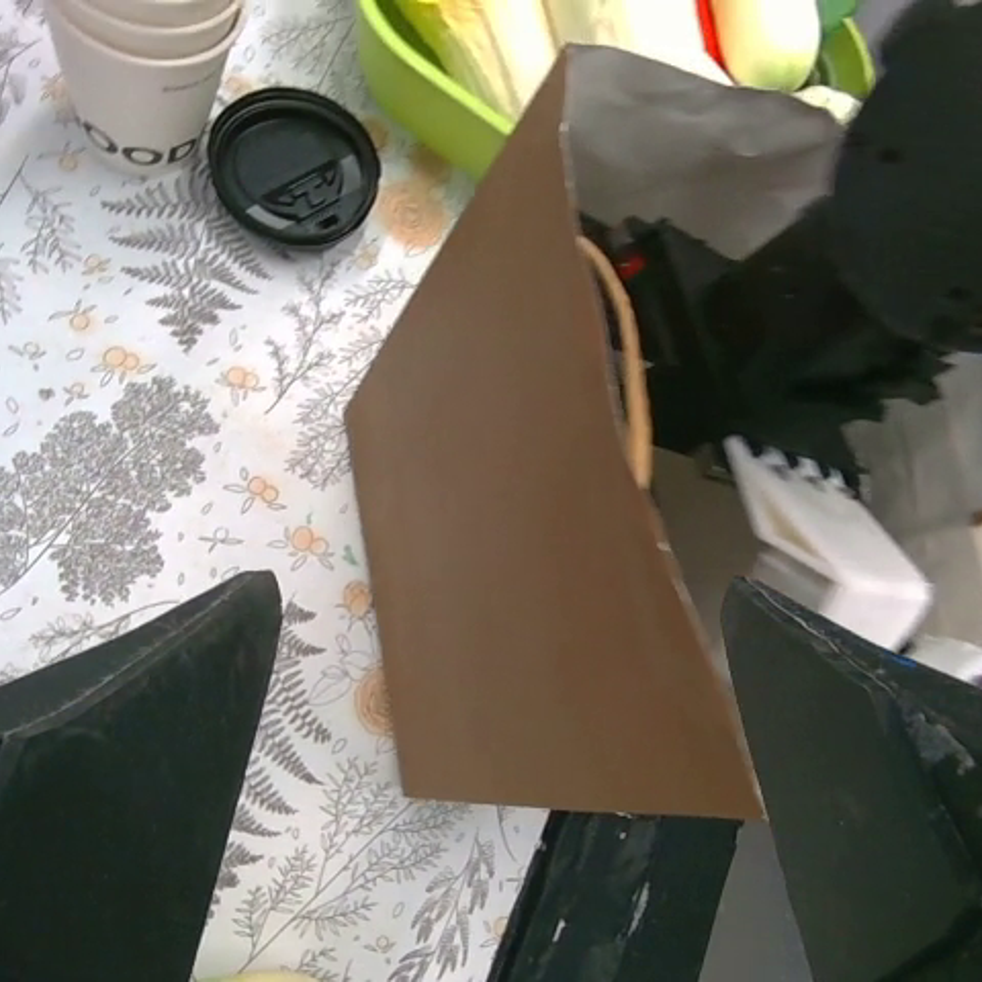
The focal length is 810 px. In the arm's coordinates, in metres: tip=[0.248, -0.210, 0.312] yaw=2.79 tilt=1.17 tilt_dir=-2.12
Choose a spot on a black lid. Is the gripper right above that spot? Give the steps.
Black lid: pixel (293, 162)
Spot straight below the gripper: (261, 662)
Gap right in the image ~ -0.009 m (measured in the arm's xy plane; from this camera angle, the point appears right of the landing spot)
Gap up in the image ~ 0.275 m
Image right, in the arm's axes = (cos(yaw), sin(yaw)) = (cos(2.79), sin(2.79)) = (-0.939, 0.344)
Image up, in the arm's axes = (-sin(yaw), cos(yaw)) = (-0.344, -0.939)
Move = gap right * image right + gap up * image up = -0.009 * (-0.939, 0.344) + 0.275 * (-0.344, -0.939) = (-0.086, -0.261) m
Goal = tip + move = (0.248, -0.210) + (-0.086, -0.261) = (0.162, -0.471) m
Length of the move = sqrt((-0.086)**2 + (-0.261)**2) = 0.275 m
Lined up (within 0.02 m)? 0.275 >= 0.02, so no
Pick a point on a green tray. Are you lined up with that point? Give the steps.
Green tray: pixel (416, 93)
Spot straight below the gripper: (261, 662)
Gap right in the image ~ 0.048 m
Gap up in the image ~ 0.311 m
Image right, in the arm's axes = (cos(yaw), sin(yaw)) = (cos(2.79), sin(2.79)) = (-0.939, 0.344)
Image up, in the arm's axes = (-sin(yaw), cos(yaw)) = (-0.344, -0.939)
Move = gap right * image right + gap up * image up = 0.048 * (-0.939, 0.344) + 0.311 * (-0.344, -0.939) = (-0.152, -0.276) m
Goal = tip + move = (0.248, -0.210) + (-0.152, -0.276) = (0.096, -0.486) m
Length of the move = sqrt((-0.152)**2 + (-0.276)**2) = 0.315 m
Lined up (within 0.02 m)? 0.315 >= 0.02, so no
